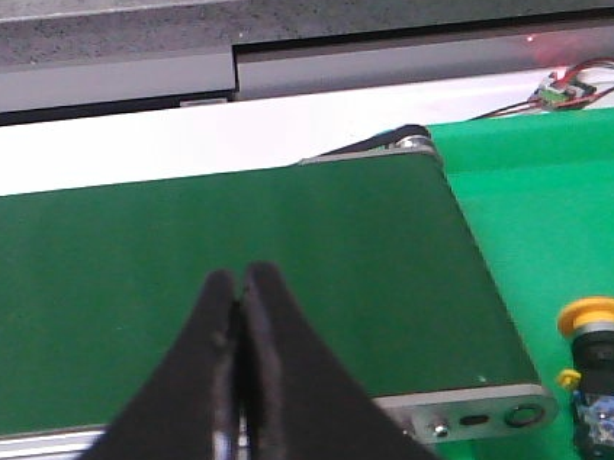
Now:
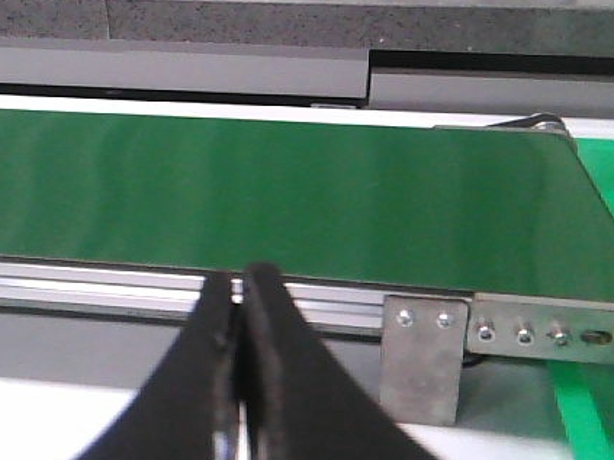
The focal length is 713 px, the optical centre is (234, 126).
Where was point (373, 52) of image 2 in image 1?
[235, 47]
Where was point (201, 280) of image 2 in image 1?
[69, 437]
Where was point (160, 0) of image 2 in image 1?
out of view
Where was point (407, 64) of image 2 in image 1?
[272, 47]
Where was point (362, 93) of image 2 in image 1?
[231, 84]
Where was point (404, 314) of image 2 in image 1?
hidden
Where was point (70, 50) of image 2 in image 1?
out of view
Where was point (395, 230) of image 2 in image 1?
hidden
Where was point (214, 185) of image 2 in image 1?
[74, 290]
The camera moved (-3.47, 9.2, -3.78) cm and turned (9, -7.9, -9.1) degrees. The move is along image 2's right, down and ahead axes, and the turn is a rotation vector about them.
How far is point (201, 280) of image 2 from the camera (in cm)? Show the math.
Same point in image 1: (69, 437)
Lens distortion: small
Corrected for the turn = (69, 437) rotated by (-9, 7.9, 9.1) degrees = (102, 545)
Shift in y = 545 − 280 = 265 px
Pixels from centre = 545 − 126 = 419 px
Depth = (focal length × move down − pixels from centre × move ahead) ÷ shift = (713 × 9.2 − 419 × (-3.78)) ÷ 265 = (6559.6 − (-1583.82)) ÷ 265 = 8143.42 ÷ 265 = 30.7 cm
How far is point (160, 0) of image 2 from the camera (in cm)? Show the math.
Same point in image 1: out of view, so can't triangulate
Estimated depth ≈ 58.8 cm
